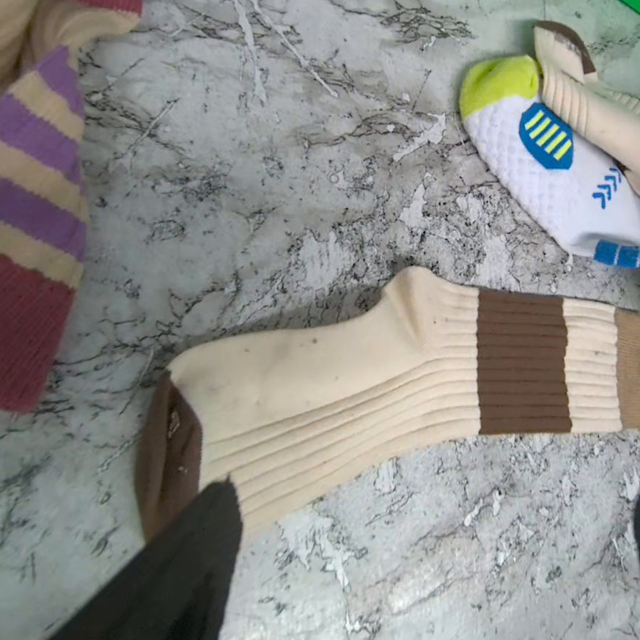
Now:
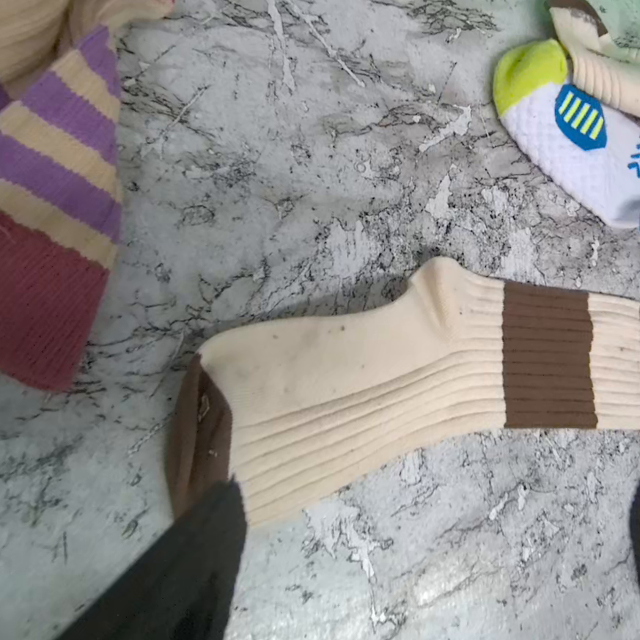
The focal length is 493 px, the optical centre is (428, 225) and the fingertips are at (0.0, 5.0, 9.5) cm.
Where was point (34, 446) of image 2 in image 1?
[0, 467]
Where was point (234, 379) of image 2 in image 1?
[205, 394]
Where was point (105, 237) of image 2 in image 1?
[70, 256]
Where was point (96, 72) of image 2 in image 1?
[56, 92]
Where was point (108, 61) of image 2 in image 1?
[69, 80]
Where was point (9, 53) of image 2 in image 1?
out of view
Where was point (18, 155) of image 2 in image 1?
out of view
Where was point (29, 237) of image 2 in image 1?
out of view
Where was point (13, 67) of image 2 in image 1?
out of view
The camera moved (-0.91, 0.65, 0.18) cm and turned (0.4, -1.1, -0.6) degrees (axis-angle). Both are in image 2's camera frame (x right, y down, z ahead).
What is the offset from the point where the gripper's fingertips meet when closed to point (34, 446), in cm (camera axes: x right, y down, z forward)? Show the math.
Match in image 1: (0, 467)
Lens distortion: small
With the camera's turn undone = (0, 467) rotated by (-0.4, 1.1, 0.6) degrees = (12, 463)
Parallax in x = 12 - 34 = -22 px
Pixels from centre = 12 - 428 = -416 px
Depth = (focal length × move right - pixels from centre × move ahead) / parallax = (493 × (-0.91) - (-416) × 0.18) / (-22) = (-448.63 - (-74.88)) / (-22) = -373.75 / (-22) = 17.0 cm
Right of the camera ≈ -13.7 cm
Down from the camera ≈ 7.2 cm
From the fingertips = (right, down, depth) - fingertips = (-13.7, 7.2, 17.0) - (0.0, 5.0, 9.5) = (-13.7, 2.2, 7.5) cm
Between the fingers? no
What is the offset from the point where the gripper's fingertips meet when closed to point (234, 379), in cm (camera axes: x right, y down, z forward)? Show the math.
Match in image 1: (205, 394)
Lens distortion: small
With the camera's turn undone = (205, 394) rotated by (-0.4, 1.1, 0.6) degrees = (214, 394)
Parallax in x = 214 - 234 = -20 px
Pixels from centre = 214 - 428 = -214 px
Depth = (focal length × move right - pixels from centre × move ahead) / parallax = (493 × (-0.91) - (-214) × 0.18) / (-20) = (-448.63 - (-38.52)) / (-20) = -410.11 / (-20) = 20.5 cm
Right of the camera ≈ -8.1 cm
Down from the camera ≈ 6.0 cm
From the fingertips = (right, down, depth) - fingertips = (-8.1, 6.0, 20.5) - (0.0, 5.0, 9.5) = (-8.1, 1.0, 11.0) cm
Between the fingers? no
